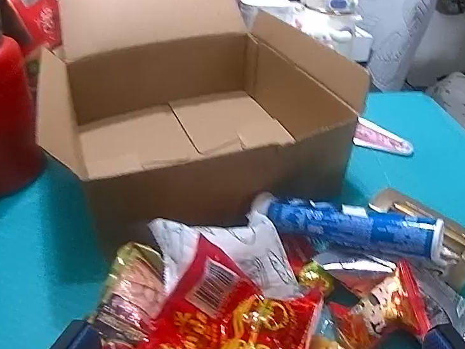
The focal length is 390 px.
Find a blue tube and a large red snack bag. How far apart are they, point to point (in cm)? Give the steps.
Blue tube: at (349, 226), depth ~ 26.1 cm
Large red snack bag: at (222, 341), depth ~ 19.9 cm
Gap in the image plane ~ 10.0 cm
Depth gap = 26.1 - 19.9 = 6.2 cm
Total distance = sqrt(gap in the image plane**2 + depth gap**2) = sqrt(10.0**2 + 6.2**2) = 11.8 cm
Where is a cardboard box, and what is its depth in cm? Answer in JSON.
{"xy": [176, 114], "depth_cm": 45.5}
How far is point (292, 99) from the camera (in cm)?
41.4
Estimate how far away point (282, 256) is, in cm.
25.0
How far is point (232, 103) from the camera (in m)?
0.49
